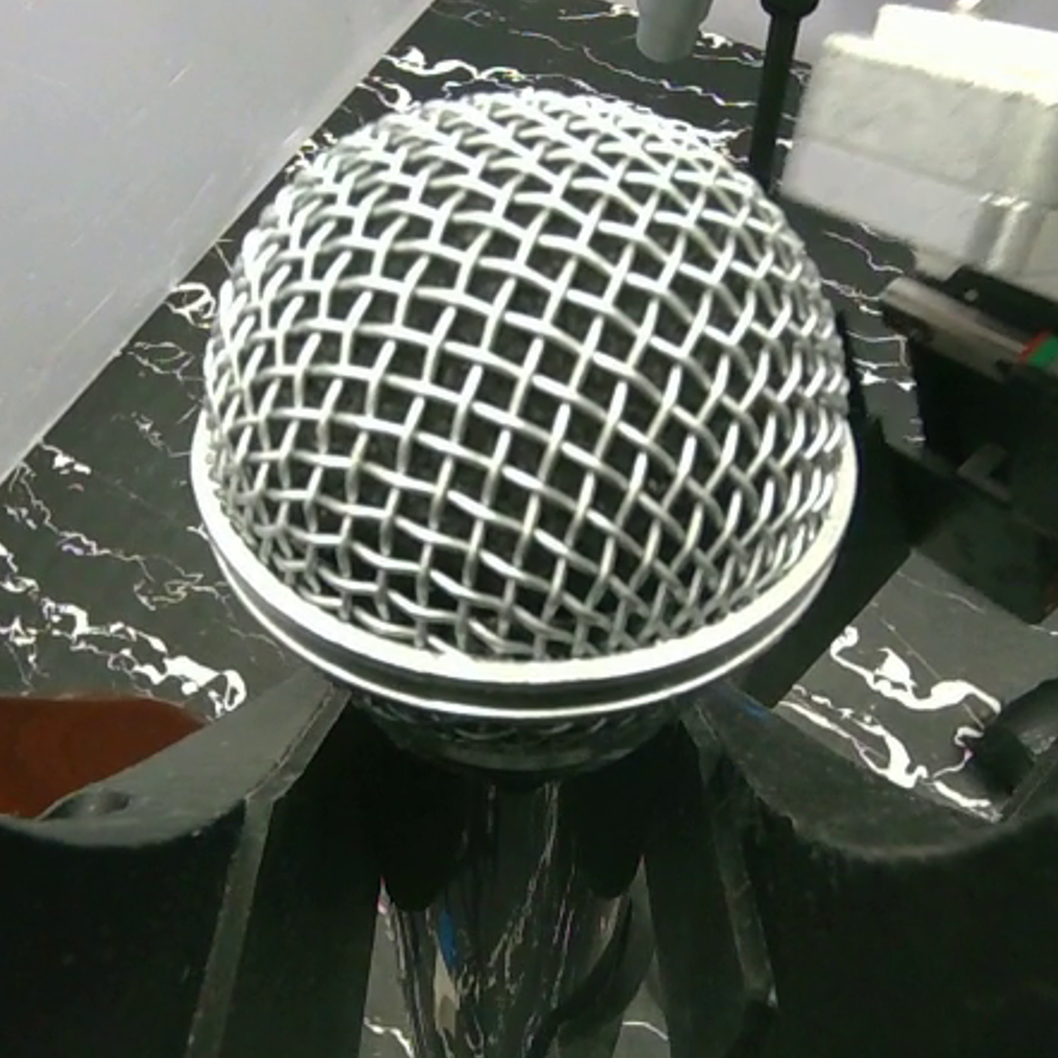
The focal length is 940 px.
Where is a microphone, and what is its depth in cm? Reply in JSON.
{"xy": [525, 463], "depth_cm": 6.7}
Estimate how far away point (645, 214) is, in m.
0.069
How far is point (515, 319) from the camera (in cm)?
6.6
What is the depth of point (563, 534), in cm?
6.8
